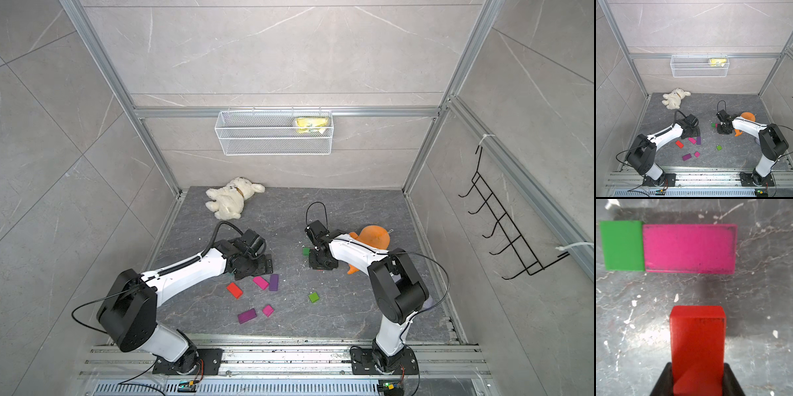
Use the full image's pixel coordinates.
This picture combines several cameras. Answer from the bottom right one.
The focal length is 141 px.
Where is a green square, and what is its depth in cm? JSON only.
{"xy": [622, 245], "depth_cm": 9.4}
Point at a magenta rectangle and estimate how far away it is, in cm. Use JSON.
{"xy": [690, 248], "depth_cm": 9.1}
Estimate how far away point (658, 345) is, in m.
0.126
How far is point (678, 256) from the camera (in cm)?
9.3
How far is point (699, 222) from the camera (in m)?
0.101
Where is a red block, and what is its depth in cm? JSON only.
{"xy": [698, 348], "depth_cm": 7.4}
